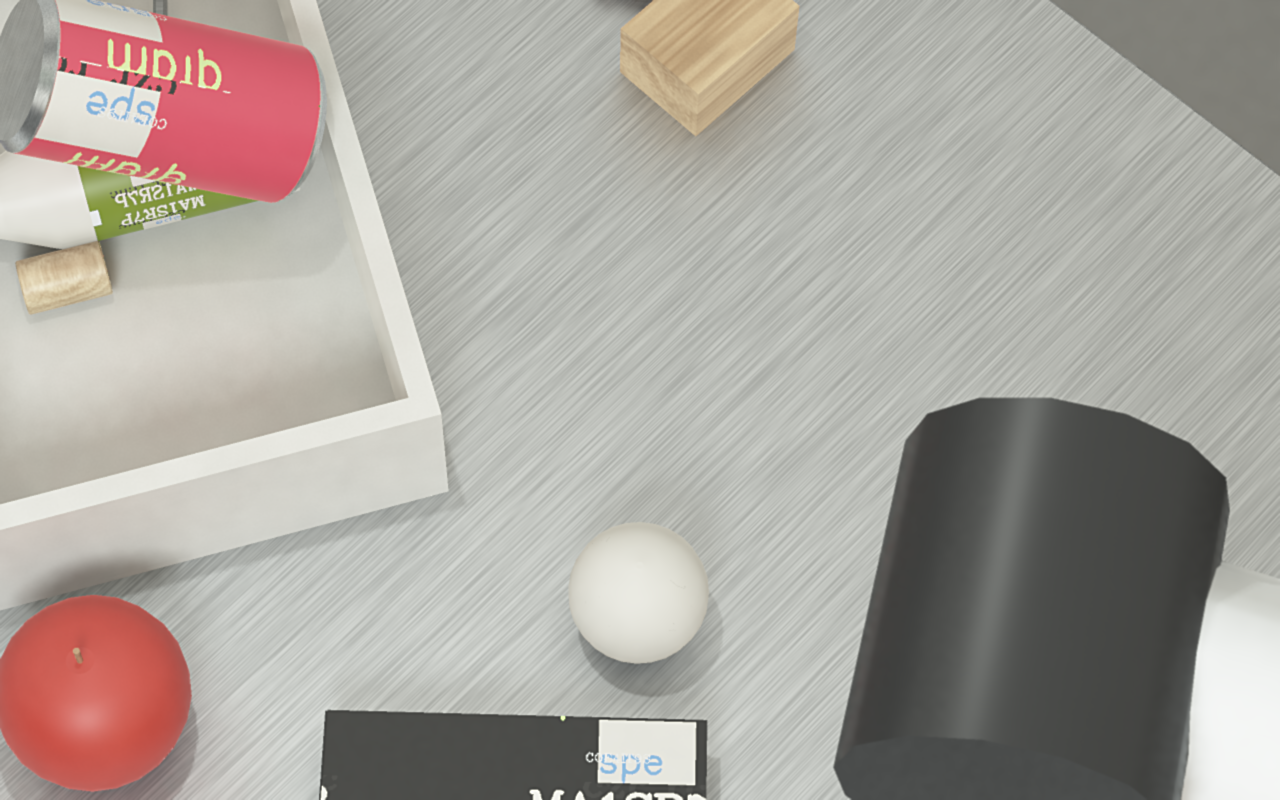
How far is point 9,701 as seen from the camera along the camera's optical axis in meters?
1.219

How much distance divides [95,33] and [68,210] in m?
0.117

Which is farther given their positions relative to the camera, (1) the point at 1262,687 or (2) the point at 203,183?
(2) the point at 203,183

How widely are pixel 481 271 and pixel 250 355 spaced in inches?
4.19

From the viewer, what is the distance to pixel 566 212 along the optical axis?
1383 millimetres

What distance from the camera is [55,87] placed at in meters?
1.223

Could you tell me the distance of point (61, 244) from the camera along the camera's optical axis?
1.341 metres

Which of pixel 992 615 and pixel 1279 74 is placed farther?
pixel 1279 74

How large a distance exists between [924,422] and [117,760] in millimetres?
488

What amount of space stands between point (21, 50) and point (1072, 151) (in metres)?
0.463

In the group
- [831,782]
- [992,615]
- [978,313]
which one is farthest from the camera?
[978,313]

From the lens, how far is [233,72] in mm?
1262

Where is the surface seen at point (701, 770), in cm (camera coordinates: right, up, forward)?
(2.4, -14.6, 124.2)

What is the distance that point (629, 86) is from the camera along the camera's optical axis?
1.411 metres

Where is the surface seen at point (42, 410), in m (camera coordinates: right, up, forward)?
(-0.252, -0.004, 1.334)

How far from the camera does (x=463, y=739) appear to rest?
1.246m

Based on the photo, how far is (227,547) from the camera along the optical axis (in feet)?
4.293
